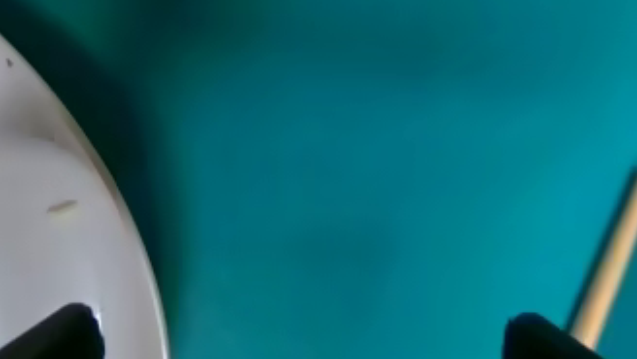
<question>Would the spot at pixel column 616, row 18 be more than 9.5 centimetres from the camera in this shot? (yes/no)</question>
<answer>yes</answer>
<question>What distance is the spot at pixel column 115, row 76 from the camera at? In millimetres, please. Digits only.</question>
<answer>120</answer>
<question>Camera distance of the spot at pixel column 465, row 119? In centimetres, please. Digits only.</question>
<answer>13.5</answer>
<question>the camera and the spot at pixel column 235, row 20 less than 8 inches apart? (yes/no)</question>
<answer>yes</answer>
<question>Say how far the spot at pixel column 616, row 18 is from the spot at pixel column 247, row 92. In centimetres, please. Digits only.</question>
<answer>8.0</answer>
